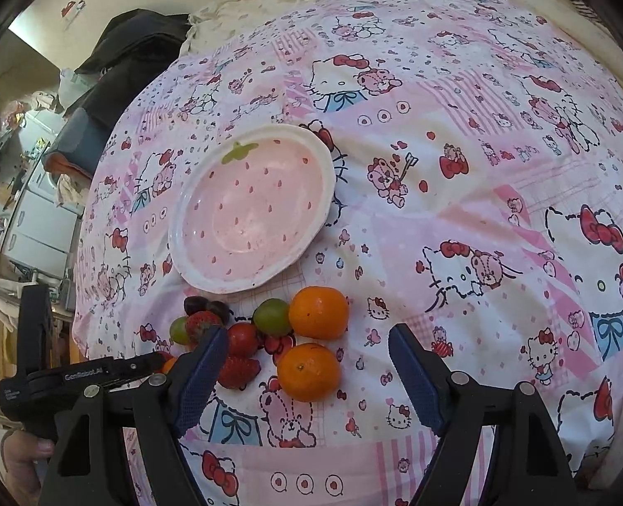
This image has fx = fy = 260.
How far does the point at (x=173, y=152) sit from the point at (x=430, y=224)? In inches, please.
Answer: 15.1 in.
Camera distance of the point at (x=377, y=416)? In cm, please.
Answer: 14.2 cm.
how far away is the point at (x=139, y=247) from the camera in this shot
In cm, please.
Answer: 30.6 cm.
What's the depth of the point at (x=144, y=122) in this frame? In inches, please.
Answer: 16.3 in.
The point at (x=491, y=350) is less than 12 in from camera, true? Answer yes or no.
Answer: Yes.
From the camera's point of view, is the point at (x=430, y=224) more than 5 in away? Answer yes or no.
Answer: Yes.
